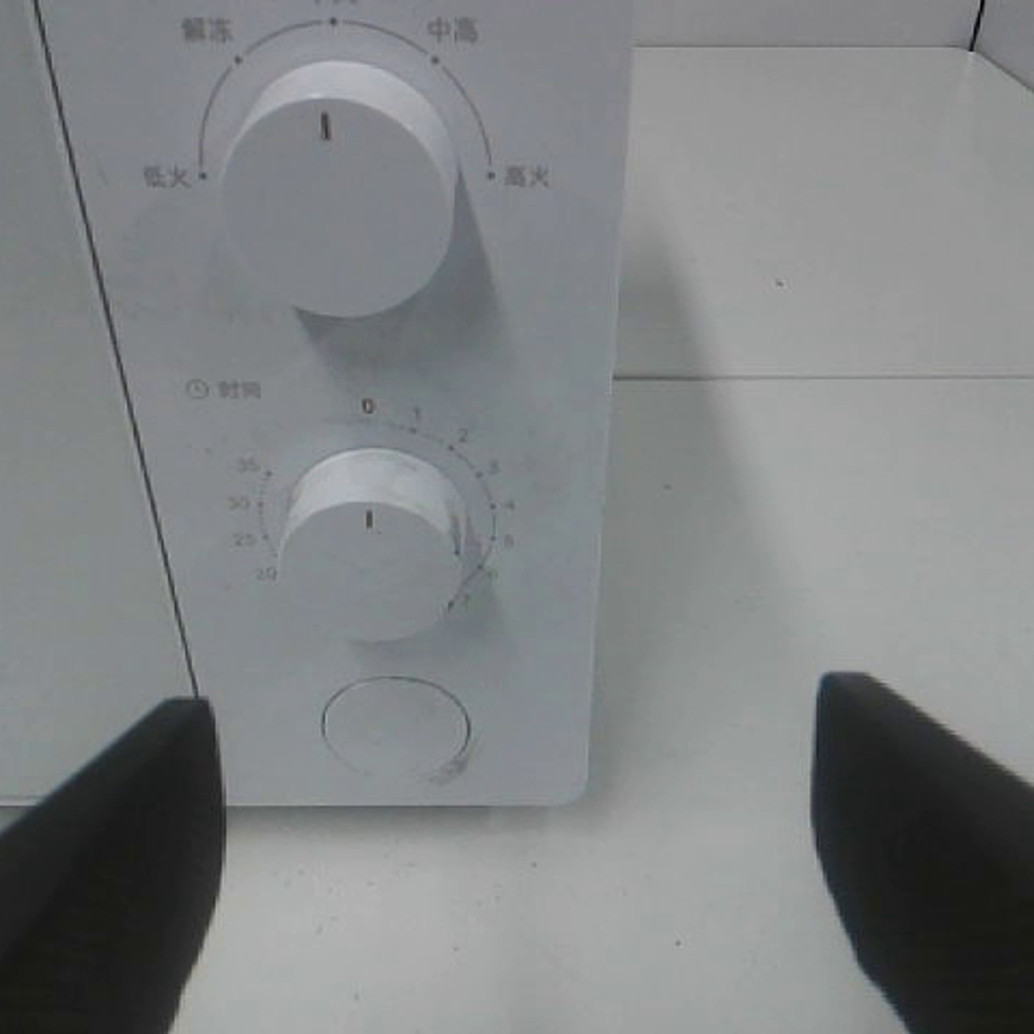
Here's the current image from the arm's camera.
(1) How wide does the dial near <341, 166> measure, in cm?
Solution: 3.6 centimetres
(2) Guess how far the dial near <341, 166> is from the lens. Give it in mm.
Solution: 167 millimetres
